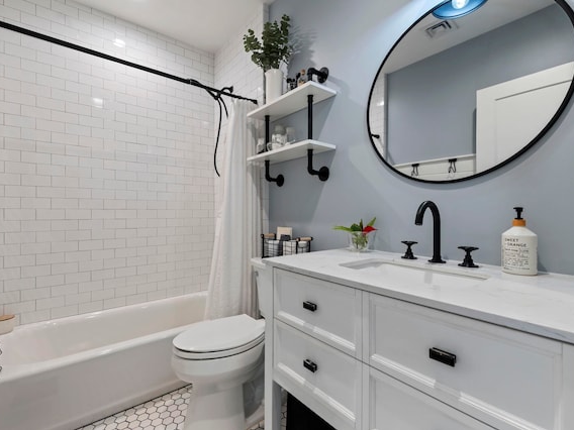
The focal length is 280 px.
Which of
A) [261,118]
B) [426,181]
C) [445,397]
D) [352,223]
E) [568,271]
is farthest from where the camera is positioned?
[261,118]

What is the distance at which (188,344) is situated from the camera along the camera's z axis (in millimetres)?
1382

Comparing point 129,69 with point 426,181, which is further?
point 129,69

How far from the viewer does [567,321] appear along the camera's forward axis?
0.53m

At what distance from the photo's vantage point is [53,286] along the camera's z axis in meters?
1.99

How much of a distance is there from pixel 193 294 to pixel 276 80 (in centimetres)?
200

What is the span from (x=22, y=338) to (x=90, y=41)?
2.23 m

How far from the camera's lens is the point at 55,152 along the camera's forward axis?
79.1 inches

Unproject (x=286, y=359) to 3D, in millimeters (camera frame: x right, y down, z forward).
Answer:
(-4, 593, 1128)

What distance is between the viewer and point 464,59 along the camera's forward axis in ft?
3.75

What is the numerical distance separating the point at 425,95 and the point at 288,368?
133 cm

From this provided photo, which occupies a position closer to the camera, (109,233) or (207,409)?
(207,409)

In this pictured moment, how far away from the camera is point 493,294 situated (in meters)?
0.70

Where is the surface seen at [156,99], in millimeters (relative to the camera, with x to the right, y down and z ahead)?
(-1182, -1041, 2451)

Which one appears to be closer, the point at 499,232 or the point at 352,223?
the point at 499,232

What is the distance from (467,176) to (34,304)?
2.76 meters

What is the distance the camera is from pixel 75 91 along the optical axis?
2.08m

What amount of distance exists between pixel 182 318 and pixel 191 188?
4.00 feet

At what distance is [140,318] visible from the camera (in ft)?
7.51

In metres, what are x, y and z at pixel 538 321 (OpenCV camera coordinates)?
(0.47, 0.20, 0.53)

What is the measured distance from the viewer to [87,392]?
1518mm

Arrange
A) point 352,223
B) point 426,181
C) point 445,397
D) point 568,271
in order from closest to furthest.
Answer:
point 445,397
point 568,271
point 426,181
point 352,223

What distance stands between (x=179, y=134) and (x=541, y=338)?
2.72m
